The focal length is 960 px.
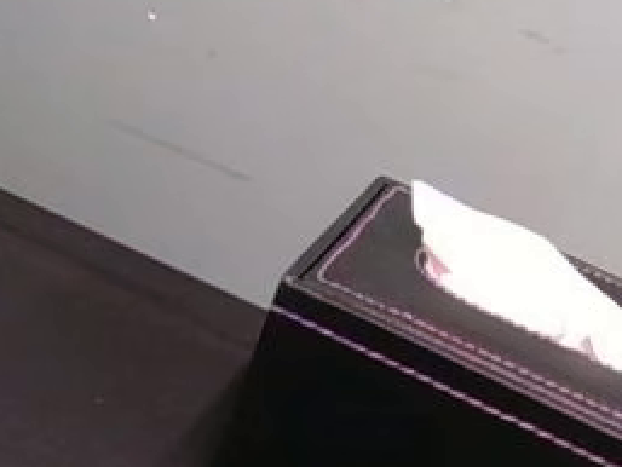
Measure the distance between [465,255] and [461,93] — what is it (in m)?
0.35

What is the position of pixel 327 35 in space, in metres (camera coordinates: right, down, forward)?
(0.011, -0.138, 0.675)

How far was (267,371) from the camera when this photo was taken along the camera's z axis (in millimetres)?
298

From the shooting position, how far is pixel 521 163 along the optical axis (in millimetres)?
659

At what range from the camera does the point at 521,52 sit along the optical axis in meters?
0.64

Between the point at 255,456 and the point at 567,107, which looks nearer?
the point at 255,456

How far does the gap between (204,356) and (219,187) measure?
1.113ft

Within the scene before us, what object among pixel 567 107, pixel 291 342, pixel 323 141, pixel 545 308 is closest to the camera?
pixel 291 342

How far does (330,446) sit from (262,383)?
2.9cm

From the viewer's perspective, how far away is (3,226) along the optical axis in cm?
45.1

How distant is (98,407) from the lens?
35.5 centimetres

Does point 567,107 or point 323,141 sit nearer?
point 567,107

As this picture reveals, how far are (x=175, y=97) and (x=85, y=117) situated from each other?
81 mm

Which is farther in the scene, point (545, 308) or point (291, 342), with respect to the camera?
point (545, 308)

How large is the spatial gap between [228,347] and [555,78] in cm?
32.6

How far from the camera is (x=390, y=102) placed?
67.5cm

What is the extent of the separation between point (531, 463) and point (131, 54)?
529 millimetres

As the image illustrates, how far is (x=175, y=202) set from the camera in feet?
2.47

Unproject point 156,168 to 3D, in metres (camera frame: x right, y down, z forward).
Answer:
(-0.122, -0.051, 0.748)

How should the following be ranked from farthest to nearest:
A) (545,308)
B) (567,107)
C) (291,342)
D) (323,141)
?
(323,141) > (567,107) > (545,308) > (291,342)

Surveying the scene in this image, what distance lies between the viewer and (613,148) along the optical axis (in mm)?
638

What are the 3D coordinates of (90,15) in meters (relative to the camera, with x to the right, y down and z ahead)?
(-0.168, -0.165, 0.726)

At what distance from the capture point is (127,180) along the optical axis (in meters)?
0.76
